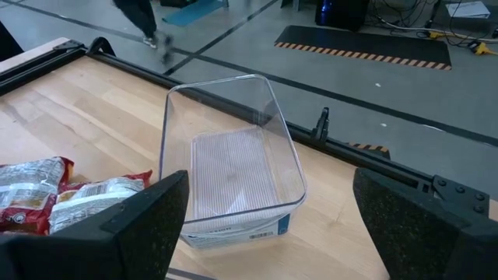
Operator: How far do I need to slide sideways to line up with the red Maruchan packet at (32, 179)? (Unit: cm)
Robot: left by 32.1
Operator: gripper pushed 16 centimetres where it points... still short of the red Maruchan packet at (32, 179)?
Robot: Yes
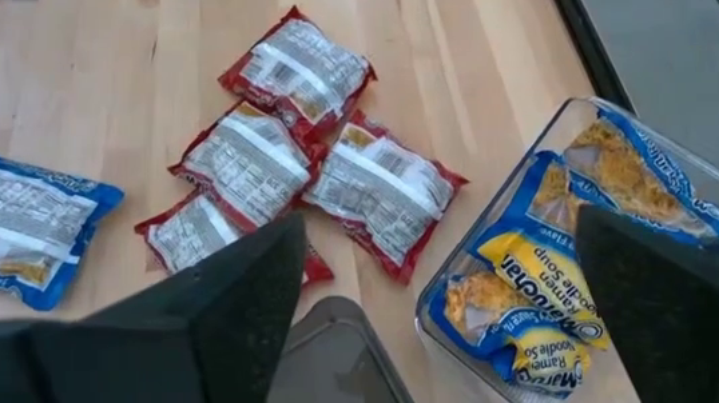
Operator: How far do I need to slide sideways to line up with the blue-and-yellow noodle packet at (484, 315)? (Unit: cm)
Robot: right by 5.3
Operator: gripper pushed 30 centimetres where it points... still short of the blue packet at (39, 207)?
Robot: No
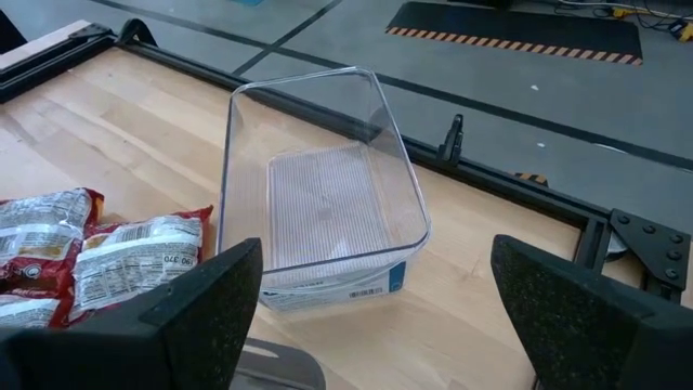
Operator: How far do I need to slide sideways to line up with the red Maruchan packet at (138, 254)? (Unit: cm)
Robot: left by 20.3
Operator: gripper pushed 10 centimetres where it points... still short of the red Maruchan packet at (138, 254)?
Robot: Yes
